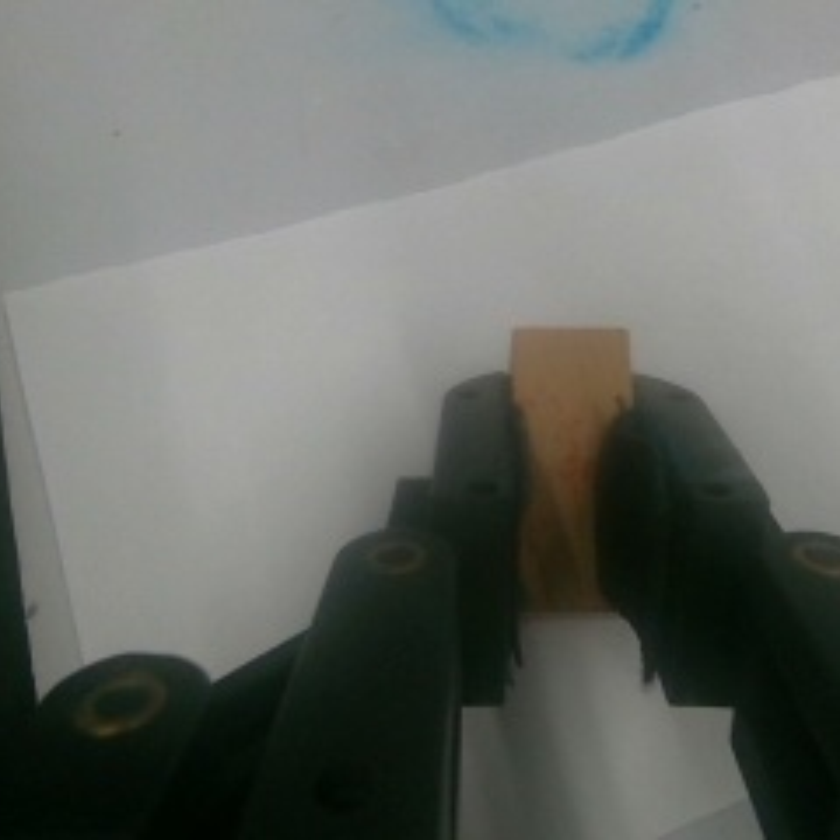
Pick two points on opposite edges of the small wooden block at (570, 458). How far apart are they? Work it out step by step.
True size ≈ 3.4 cm
Opposite edges: (570, 327), (570, 610)
Size in pixels = 610 - 327 = 283 px
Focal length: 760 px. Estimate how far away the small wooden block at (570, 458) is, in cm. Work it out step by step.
Depth = focal length · true size / size in pixels = 760 · 3.4 / 283 = 9.1 cm
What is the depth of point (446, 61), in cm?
13.7
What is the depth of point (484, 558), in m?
0.08
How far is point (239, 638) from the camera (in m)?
0.11
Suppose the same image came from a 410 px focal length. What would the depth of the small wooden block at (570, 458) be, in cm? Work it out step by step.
Depth = focal length · true size / size in pixels = 410 · 3.4 / 283 = 4.9 cm
